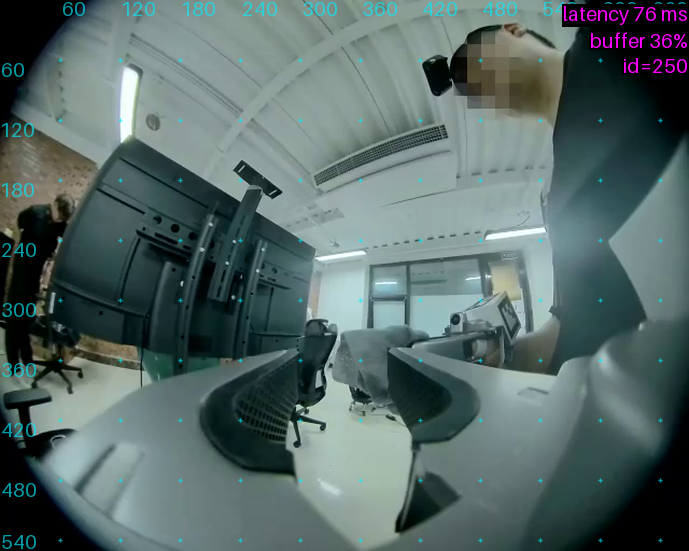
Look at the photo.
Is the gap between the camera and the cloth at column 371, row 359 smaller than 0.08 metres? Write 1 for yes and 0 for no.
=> 0
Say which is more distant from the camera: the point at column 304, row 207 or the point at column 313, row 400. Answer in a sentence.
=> As for the point at column 304, row 207 and the point at column 313, row 400, the farther away is the point at column 304, row 207.
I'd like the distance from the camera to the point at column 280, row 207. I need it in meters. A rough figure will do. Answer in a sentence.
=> The point at column 280, row 207 sits 2.5 metres from the camera.
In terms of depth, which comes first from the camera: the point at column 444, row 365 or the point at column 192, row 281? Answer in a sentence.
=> Out of the point at column 444, row 365 and the point at column 192, row 281, closest to the camera is the point at column 444, row 365.
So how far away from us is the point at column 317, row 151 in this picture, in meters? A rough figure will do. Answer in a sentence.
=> From the lens, the point at column 317, row 151 is about 1.6 metres away.
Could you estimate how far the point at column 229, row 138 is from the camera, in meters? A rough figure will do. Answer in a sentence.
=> Measured from the camera, the point at column 229, row 138 is 1.2 metres away.
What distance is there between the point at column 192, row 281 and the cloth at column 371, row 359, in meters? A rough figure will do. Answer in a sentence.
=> The straight-line distance between the point at column 192, row 281 and the cloth at column 371, row 359 is 0.6 metres.
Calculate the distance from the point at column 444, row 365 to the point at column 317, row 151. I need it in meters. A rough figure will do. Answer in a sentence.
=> The straight-line distance between the point at column 444, row 365 and the point at column 317, row 151 is 2.1 metres.
